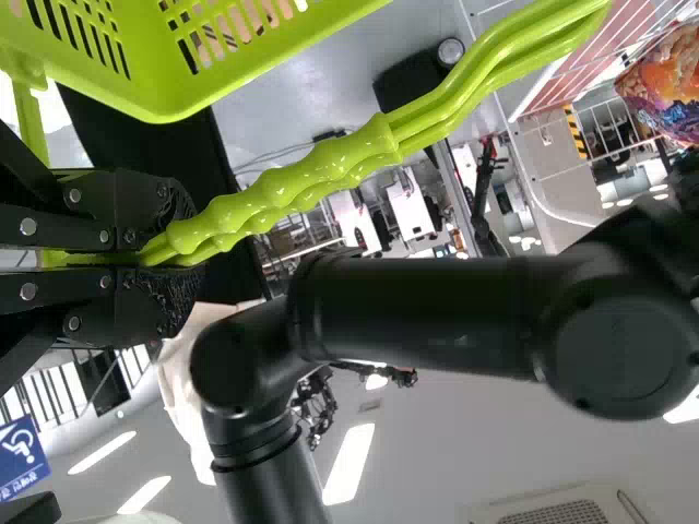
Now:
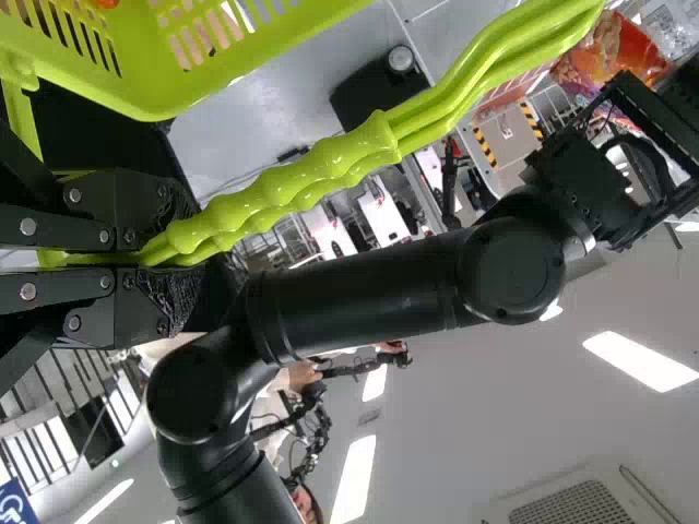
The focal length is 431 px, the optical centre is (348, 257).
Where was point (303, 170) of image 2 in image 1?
moved
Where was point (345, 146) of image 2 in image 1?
moved
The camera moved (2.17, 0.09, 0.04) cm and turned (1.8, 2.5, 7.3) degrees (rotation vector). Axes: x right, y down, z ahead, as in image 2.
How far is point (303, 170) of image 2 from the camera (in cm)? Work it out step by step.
Same point in image 1: it moved, so can't triangulate
Depth ~ 16.9 cm
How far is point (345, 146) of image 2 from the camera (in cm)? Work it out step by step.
Same point in image 1: it moved, so can't triangulate
Depth ~ 17.0 cm
